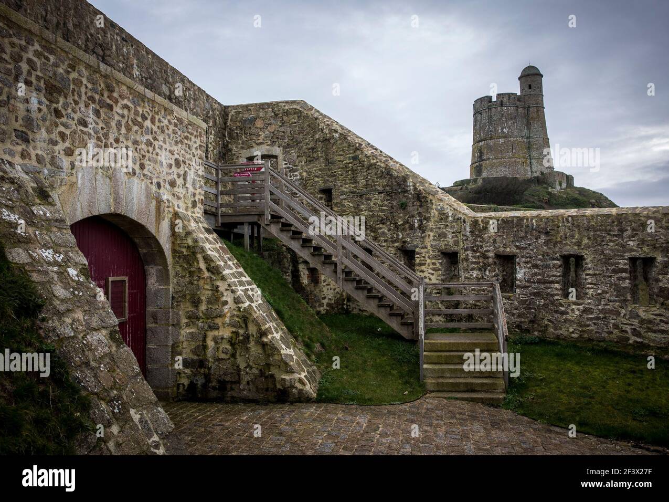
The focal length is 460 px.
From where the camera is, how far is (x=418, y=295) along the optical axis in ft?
32.6

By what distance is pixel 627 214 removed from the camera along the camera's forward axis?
33.7 feet

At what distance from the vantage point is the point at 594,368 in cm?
925

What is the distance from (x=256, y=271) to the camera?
10.5 m

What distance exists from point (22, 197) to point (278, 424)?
3.93 m

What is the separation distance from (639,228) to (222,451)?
9.80 m

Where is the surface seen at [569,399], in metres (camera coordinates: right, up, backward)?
(3.90, -2.47, -7.63)

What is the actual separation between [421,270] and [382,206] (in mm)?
2298

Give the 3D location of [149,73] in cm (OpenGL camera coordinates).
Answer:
(-416, 399, -1040)

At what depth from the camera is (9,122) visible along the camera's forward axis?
179 inches

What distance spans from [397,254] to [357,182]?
256 centimetres

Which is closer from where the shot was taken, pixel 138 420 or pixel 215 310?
pixel 138 420

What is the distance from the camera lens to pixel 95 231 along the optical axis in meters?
6.11

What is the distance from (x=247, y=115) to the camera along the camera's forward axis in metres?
15.3

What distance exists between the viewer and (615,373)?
8.98 meters

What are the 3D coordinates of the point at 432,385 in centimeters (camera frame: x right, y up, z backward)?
(172, -236, -813)

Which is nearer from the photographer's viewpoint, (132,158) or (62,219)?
(62,219)

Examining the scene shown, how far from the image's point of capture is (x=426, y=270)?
12.7 m

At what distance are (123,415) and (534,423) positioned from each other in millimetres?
5617

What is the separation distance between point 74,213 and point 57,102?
1.24 m
